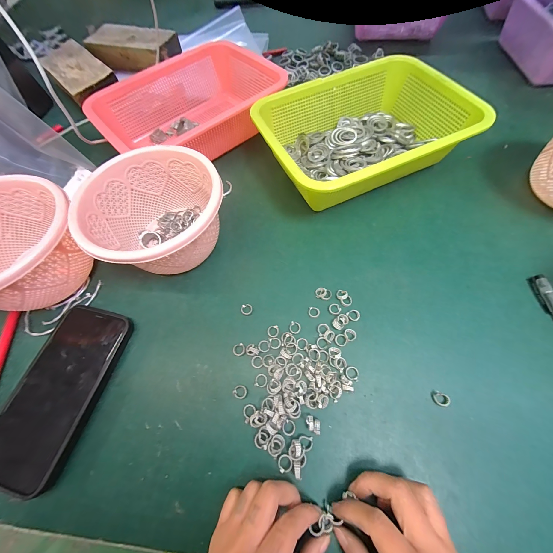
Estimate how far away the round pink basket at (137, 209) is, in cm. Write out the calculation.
Edge pixels: (68, 210), (219, 209)
Actual span ≈ 18.0 cm
Apparent span = √((219 − 68)² + (210 − 209)²) = 151 px
Focal length ≈ 230 px
Depth = focal length × actual span ÷ apparent span = 230 × 18.0 ÷ 151 = 27.4 cm
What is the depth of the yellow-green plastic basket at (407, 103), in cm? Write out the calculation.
Edge pixels: (285, 173), (475, 95)
Actual span ≈ 29.0 cm
Apparent span = √((475 − 285)² + (173 − 95)²) = 205 px
Depth = focal length × actual span ÷ apparent span = 230 × 29.0 ÷ 205 = 32.5 cm
